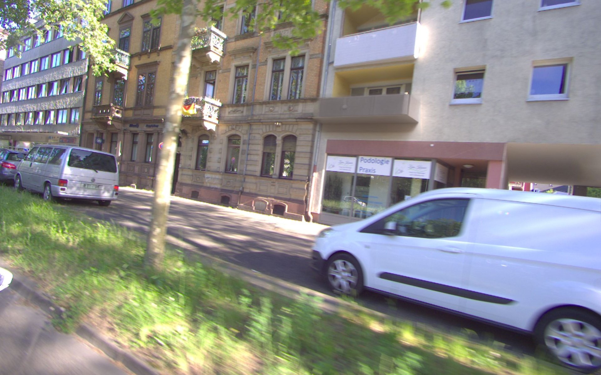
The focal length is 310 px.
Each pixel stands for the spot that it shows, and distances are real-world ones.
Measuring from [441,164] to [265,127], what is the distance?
836cm

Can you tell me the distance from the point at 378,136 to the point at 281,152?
4957mm

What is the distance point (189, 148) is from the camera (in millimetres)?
18990

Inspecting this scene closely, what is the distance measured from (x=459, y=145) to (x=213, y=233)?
8787 millimetres

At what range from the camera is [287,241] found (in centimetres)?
870

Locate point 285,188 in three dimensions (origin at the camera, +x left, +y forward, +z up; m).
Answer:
(0.80, 14.76, 0.35)

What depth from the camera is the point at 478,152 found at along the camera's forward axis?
10.6 metres

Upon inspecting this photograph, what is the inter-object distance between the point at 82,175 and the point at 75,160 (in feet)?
1.52

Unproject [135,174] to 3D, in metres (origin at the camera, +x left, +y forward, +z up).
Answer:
(11.82, 21.93, 1.47)

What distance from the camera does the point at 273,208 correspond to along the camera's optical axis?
15.0m

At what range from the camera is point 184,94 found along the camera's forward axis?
13.0ft

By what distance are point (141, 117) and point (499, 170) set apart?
21798 mm

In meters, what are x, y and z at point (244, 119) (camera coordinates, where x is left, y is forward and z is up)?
(3.05, 16.50, 3.93)

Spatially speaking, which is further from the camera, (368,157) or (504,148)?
(368,157)

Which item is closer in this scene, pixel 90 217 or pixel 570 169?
pixel 90 217

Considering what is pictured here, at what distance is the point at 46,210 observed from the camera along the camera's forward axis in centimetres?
686

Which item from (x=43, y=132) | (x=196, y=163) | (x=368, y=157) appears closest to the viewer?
(x=368, y=157)

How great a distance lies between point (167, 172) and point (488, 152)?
1038 centimetres

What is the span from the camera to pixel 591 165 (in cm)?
1229

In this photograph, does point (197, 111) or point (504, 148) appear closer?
point (504, 148)

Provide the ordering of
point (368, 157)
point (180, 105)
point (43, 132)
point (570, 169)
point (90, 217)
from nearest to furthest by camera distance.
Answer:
point (180, 105) → point (90, 217) → point (368, 157) → point (570, 169) → point (43, 132)

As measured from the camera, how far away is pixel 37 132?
31983 millimetres

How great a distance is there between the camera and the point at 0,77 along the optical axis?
42.9m
